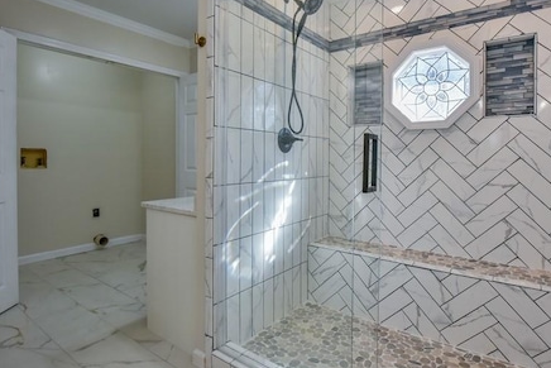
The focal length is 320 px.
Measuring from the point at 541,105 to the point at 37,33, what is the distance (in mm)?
3782

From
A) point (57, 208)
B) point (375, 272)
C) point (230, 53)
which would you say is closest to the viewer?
point (230, 53)

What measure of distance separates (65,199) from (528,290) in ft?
14.3

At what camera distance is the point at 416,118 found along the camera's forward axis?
2.24 m

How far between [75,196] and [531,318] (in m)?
4.37

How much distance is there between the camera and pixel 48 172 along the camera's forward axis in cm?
368

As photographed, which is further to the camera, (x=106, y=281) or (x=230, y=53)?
(x=106, y=281)

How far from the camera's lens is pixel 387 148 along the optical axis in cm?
237

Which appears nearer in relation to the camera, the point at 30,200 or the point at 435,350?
the point at 435,350

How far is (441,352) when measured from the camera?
6.18ft

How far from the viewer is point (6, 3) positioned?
2513 millimetres

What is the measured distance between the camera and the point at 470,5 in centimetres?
200

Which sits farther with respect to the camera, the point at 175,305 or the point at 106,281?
the point at 106,281

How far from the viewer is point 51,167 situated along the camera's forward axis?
12.1 ft

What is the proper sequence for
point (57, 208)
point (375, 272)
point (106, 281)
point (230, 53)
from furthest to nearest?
point (57, 208), point (106, 281), point (375, 272), point (230, 53)

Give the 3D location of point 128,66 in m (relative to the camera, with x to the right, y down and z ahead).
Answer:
(-1.56, -1.26, 3.36)

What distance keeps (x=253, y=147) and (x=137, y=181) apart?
3.16 meters

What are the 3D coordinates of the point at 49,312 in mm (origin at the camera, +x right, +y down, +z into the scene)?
(-1639, 927, 2423)

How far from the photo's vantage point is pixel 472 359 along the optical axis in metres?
1.81

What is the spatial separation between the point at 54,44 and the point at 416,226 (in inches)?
132

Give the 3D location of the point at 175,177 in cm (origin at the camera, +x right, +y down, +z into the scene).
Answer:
(-132, -10, 424)

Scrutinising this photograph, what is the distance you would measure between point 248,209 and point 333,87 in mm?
1117

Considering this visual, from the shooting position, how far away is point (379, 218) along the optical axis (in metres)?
2.30
